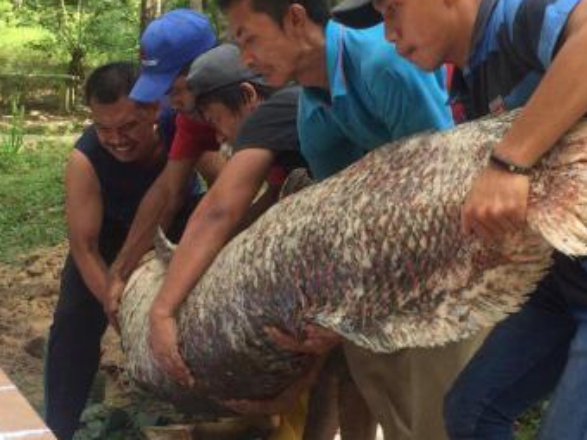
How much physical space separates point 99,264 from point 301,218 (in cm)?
118

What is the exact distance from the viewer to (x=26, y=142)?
1076 cm

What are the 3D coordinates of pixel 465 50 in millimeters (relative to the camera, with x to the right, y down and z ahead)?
(301, -296, 1763)

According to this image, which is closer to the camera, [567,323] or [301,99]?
[567,323]

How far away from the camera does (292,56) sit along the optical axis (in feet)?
7.25

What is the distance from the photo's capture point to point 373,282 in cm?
187

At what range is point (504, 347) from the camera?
1882 mm

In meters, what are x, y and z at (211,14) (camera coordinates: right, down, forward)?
(-0.99, -2.49, 12.41)

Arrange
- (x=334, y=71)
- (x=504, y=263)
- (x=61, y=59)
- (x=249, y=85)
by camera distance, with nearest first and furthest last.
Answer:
(x=504, y=263)
(x=334, y=71)
(x=249, y=85)
(x=61, y=59)

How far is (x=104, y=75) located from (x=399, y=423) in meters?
1.32

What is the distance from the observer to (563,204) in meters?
1.54

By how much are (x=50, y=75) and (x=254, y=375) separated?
13216 millimetres

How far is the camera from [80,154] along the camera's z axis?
10.4ft

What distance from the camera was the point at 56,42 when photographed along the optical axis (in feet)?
53.1

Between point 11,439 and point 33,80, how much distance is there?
13635 millimetres

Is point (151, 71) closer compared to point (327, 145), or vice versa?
point (327, 145)

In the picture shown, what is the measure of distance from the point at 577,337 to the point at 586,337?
3cm

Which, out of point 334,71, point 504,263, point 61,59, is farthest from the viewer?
point 61,59

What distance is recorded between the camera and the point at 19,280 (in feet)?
19.3

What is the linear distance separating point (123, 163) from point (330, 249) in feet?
4.54

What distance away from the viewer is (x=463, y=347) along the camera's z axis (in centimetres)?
221

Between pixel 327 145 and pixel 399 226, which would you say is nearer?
pixel 399 226

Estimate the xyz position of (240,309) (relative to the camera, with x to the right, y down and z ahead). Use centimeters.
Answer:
(-12, 20, 224)
